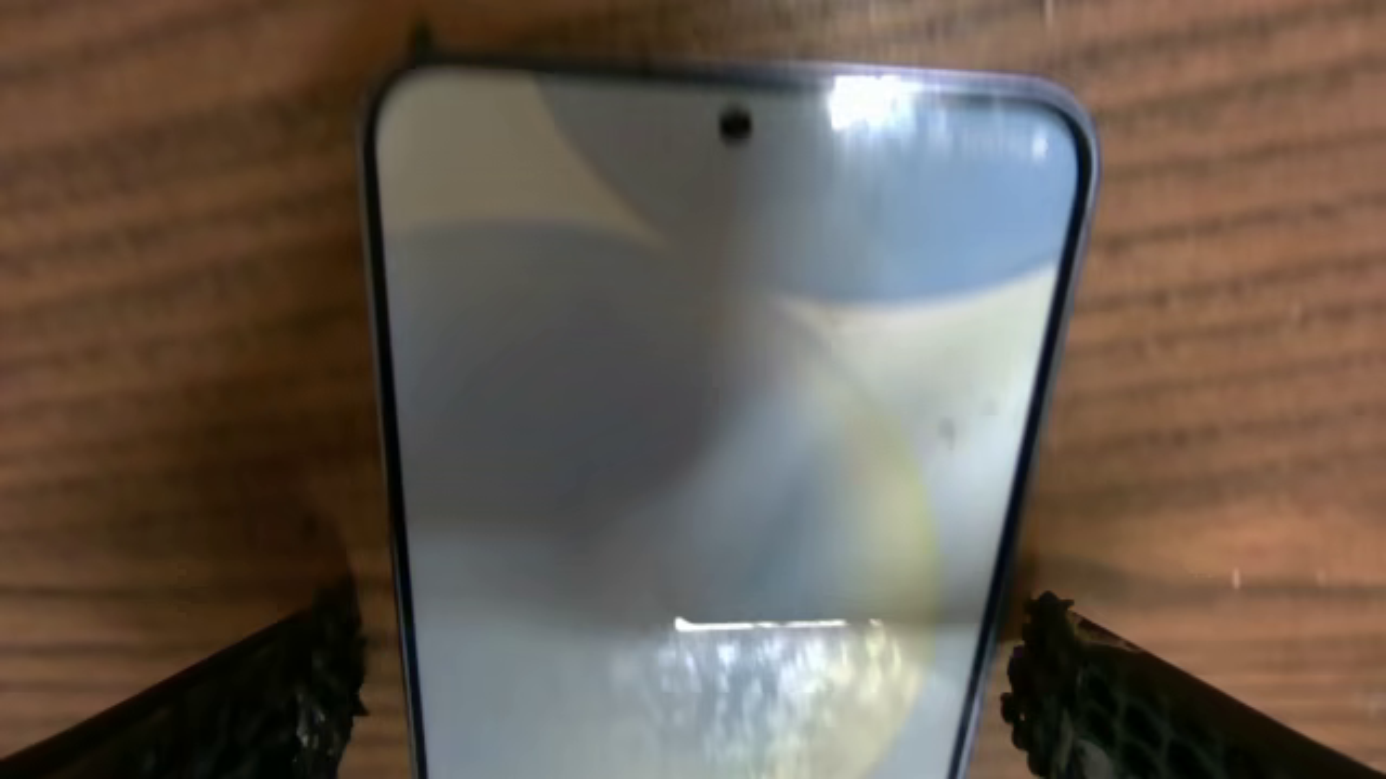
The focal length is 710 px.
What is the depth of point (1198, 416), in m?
0.091
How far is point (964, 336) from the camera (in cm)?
8.0
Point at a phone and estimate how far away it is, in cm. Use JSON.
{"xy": [724, 267], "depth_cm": 7.7}
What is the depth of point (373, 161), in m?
0.073
